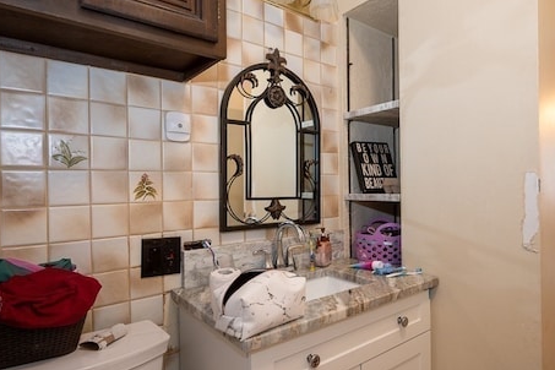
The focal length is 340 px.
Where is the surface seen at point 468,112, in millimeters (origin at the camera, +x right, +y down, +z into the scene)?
(644, -244, 1108)

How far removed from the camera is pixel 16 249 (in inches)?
37.3

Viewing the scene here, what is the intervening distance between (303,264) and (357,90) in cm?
86

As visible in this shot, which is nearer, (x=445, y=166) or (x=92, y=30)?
(x=92, y=30)

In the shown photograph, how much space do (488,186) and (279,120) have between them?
810mm

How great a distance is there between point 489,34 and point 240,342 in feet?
3.84

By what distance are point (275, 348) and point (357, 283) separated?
1.80ft

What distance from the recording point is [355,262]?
149 centimetres

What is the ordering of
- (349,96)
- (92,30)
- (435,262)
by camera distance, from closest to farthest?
(92,30) < (435,262) < (349,96)

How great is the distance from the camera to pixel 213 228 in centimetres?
125

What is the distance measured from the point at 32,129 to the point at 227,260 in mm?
698

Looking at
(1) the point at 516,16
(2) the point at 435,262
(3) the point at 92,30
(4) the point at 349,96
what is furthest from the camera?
(4) the point at 349,96

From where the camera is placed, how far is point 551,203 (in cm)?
101

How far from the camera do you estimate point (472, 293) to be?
1.11 metres

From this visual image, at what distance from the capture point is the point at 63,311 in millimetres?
778

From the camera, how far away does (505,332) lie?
3.36ft

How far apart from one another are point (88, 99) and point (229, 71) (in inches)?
19.1

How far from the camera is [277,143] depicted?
4.66ft

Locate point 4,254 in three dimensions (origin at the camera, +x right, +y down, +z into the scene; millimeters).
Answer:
(-704, 181, 933)

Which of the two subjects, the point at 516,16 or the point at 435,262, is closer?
the point at 516,16

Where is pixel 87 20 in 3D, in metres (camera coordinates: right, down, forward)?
(-0.42, -0.37, 0.81)

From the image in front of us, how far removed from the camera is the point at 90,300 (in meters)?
0.82

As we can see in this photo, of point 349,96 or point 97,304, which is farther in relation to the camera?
point 349,96
